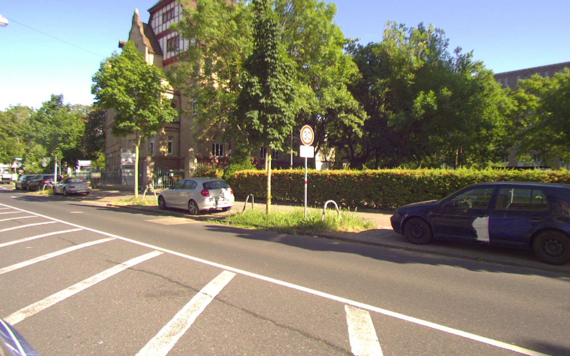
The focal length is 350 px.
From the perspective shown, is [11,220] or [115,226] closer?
[115,226]

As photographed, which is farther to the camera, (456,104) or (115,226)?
(456,104)

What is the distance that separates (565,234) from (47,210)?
17.5 m

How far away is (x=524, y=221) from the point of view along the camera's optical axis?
21.3 ft

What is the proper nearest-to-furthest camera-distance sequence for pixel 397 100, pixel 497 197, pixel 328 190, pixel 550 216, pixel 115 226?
pixel 550 216
pixel 497 197
pixel 115 226
pixel 328 190
pixel 397 100

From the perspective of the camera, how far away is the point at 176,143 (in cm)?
3466

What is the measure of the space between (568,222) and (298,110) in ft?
27.4

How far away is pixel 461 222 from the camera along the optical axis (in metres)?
7.22

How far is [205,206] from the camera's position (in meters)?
13.3

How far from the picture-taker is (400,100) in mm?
26723

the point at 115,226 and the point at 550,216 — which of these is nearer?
the point at 550,216

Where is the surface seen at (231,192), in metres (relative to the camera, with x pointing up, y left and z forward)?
(-0.55, 2.13, 14.04)

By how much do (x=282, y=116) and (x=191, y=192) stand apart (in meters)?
5.01

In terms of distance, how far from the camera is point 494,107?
41755mm

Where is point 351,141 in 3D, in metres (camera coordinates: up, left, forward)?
(3.34, -6.21, 32.28)

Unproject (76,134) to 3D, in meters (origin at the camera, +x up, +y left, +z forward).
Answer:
(3.45, 16.79, 28.39)

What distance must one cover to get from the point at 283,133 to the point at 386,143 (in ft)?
66.9

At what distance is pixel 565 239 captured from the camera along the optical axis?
608 centimetres

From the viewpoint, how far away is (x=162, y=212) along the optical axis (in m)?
15.0

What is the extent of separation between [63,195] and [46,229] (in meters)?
17.8

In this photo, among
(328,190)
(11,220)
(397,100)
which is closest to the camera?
(11,220)

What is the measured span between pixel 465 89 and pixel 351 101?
8.92m

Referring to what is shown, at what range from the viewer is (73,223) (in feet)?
36.1
